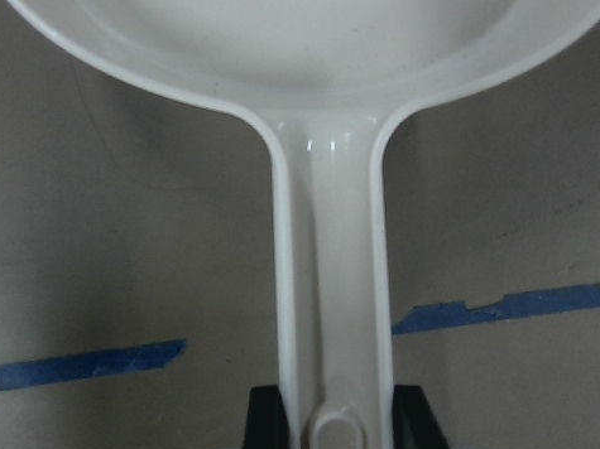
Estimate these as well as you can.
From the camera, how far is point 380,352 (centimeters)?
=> 15.9 cm
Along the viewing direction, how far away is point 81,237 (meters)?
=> 0.221 m
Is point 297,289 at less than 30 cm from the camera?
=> yes
